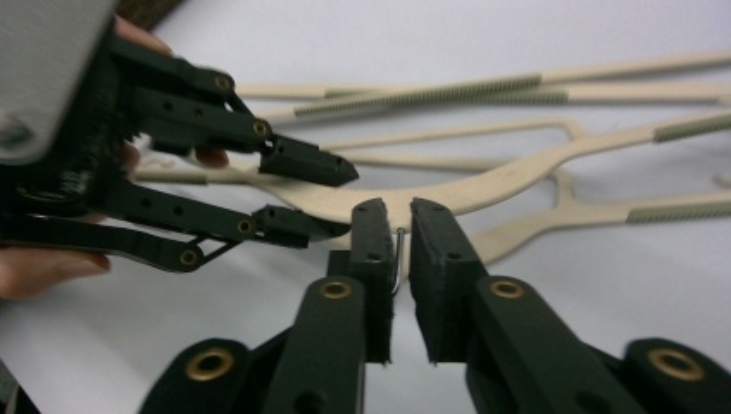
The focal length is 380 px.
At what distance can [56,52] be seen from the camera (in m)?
0.107

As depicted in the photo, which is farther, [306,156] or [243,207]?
[243,207]

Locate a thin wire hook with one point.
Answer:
(397,254)

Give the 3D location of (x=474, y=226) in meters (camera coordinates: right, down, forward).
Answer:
(0.055, 0.010, 0.187)

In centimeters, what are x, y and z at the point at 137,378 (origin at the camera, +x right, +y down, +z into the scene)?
(-11.6, 8.8, 18.9)

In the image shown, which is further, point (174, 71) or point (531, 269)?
point (531, 269)

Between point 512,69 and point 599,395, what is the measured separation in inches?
8.84

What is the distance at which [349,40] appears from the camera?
0.937 ft

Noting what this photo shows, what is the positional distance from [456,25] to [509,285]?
9.70 inches

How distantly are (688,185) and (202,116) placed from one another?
0.215m

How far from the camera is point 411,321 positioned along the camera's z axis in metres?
0.172

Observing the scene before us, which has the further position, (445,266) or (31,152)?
(31,152)

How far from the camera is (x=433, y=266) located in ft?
0.247

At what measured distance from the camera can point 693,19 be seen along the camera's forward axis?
21.8cm

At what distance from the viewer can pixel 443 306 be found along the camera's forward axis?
2.90 inches

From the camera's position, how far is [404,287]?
0.181 metres

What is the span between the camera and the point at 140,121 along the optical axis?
0.134m

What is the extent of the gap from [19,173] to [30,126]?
1.3 centimetres
